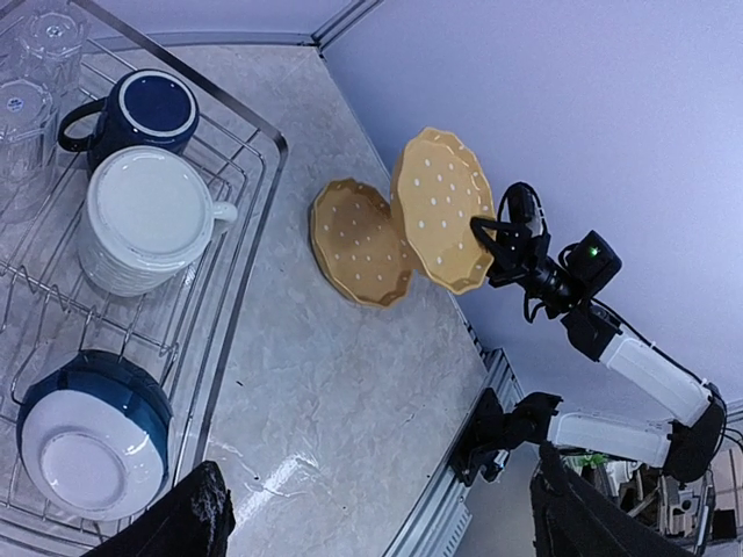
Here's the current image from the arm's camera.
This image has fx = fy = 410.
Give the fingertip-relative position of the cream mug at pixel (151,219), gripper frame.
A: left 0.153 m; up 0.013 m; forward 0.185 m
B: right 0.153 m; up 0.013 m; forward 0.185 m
A: left 0.153 m; up 0.013 m; forward 0.185 m
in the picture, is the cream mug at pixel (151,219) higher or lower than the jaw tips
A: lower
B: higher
B: higher
